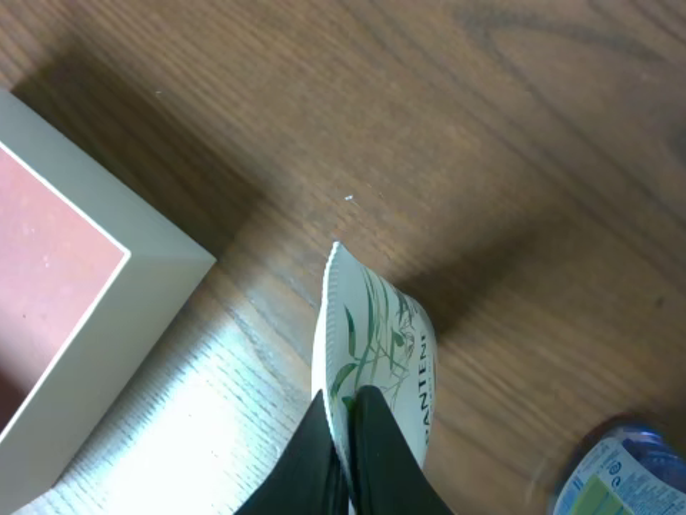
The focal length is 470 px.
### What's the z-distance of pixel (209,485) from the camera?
28.6 cm

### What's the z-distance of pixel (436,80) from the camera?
27.5 cm

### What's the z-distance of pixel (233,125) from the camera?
29.1 cm

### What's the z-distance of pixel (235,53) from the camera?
29.2 cm

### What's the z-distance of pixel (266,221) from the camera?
28.6 cm

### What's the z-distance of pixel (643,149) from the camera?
25.8 cm

